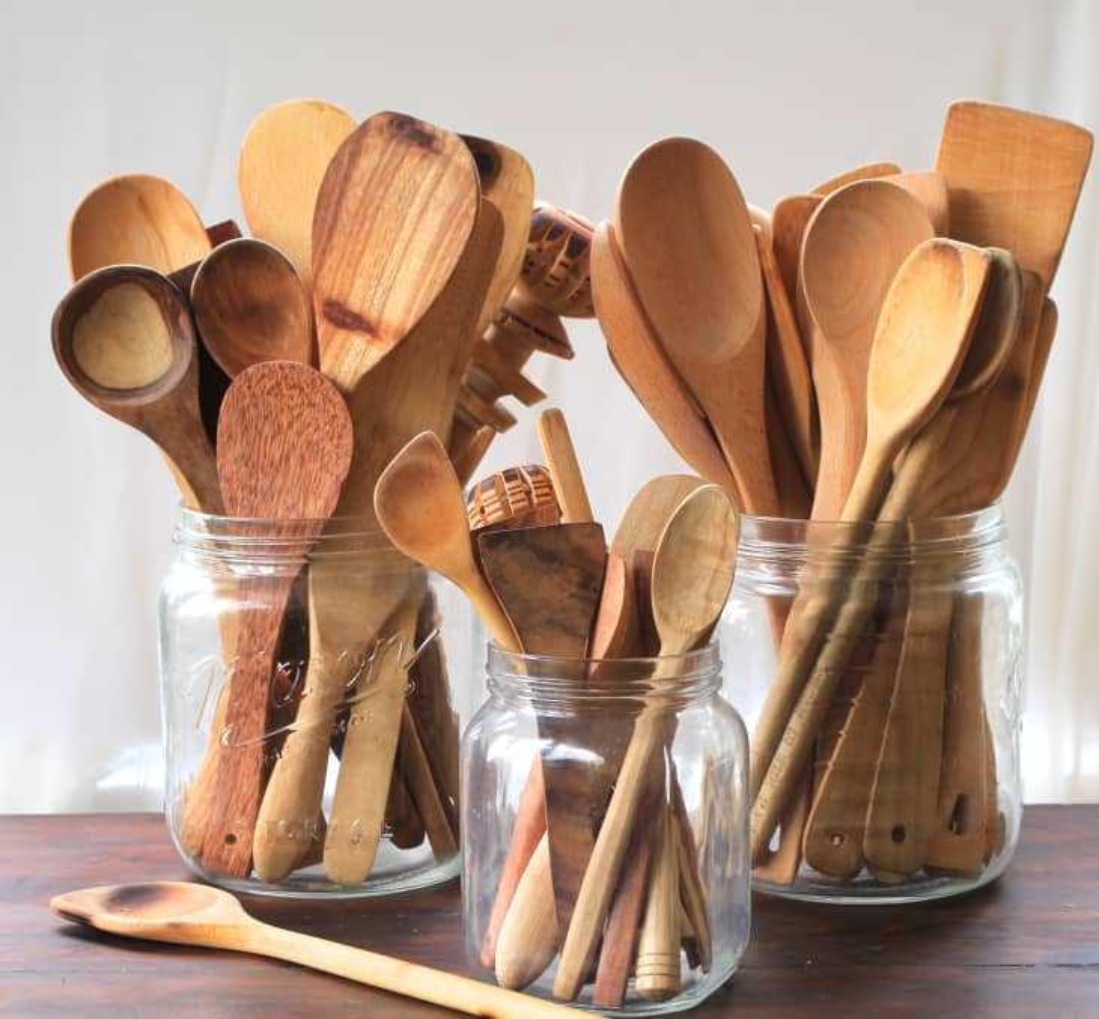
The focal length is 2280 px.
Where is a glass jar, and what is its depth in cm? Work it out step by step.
Location: (879, 703)
Endpoints: (873, 526), (885, 902)
Apparent span = sqrt((885 - 873)**2 + (902 - 526)**2) = 376 px
Actual span ~ 18.1 cm
Distance = focal length * actual span / apparent span = 2280 * 18.1 / 376 = 109.8 cm
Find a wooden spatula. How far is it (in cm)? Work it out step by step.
Location: (297, 497)
Endpoints: (225, 872), (292, 366)
Apparent span = sqrt((292 - 225)**2 + (872 - 366)**2) = 510 px
Actual span ~ 24.4 cm
Distance = focal length * actual span / apparent span = 2280 * 24.4 / 510 = 109.1 cm
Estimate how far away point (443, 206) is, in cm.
107.8
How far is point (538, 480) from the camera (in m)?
1.023
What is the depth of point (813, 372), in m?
1.115
